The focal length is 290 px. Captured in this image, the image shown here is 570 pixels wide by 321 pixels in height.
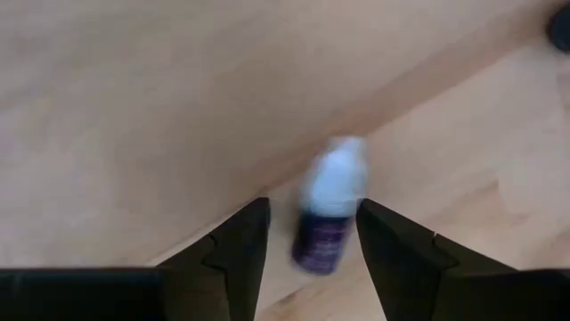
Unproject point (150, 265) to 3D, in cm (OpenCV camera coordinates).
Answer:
(-5.3, 4.0, 11.1)

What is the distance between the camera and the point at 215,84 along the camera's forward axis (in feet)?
0.307

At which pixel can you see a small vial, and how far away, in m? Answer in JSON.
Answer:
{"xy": [331, 191], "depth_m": 0.107}

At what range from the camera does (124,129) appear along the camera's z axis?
0.309 ft

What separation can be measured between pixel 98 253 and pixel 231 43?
91mm

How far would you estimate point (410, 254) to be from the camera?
6.8 cm

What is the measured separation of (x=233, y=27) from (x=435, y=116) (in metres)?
0.079

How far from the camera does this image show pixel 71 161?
9.5cm

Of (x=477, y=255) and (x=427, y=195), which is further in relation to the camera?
(x=427, y=195)

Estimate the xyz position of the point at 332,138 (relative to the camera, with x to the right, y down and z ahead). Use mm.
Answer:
(16, -9, 105)

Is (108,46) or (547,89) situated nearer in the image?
(108,46)

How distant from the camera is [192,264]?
61mm

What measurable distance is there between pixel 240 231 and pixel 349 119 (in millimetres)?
55

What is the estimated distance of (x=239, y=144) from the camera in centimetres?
10.1

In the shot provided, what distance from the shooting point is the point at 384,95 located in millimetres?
102

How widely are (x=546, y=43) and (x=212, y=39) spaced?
11.9 centimetres

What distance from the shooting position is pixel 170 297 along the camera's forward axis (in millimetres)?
37

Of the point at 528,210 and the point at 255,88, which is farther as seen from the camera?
the point at 528,210
